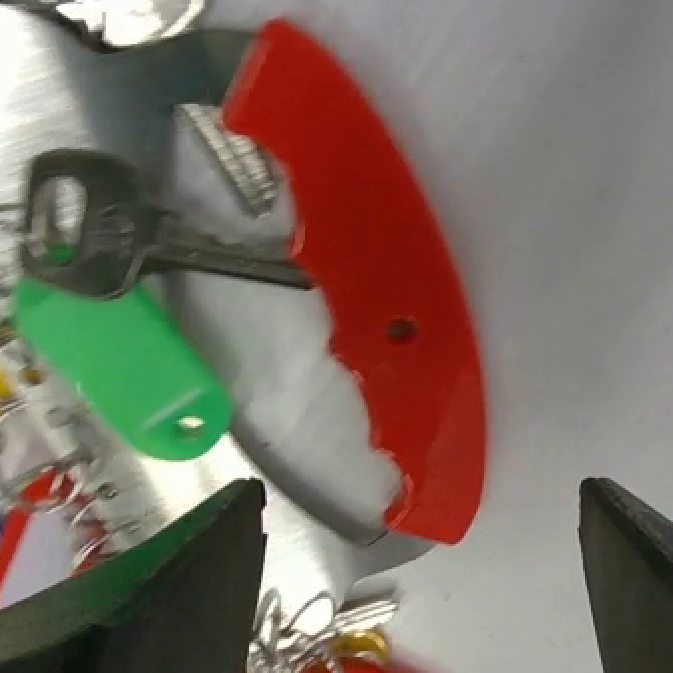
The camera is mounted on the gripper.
Which side should I shove the green-tagged key at pixel <120, 351> from, right or left, so it slides out of the frame across the more distant side edge? Answer: Left.
If an object at the centre and the green-tagged key at pixel <120, 351> were listed from left to right, would the green-tagged key at pixel <120, 351> be listed before or after the centre object? Answer: Before.
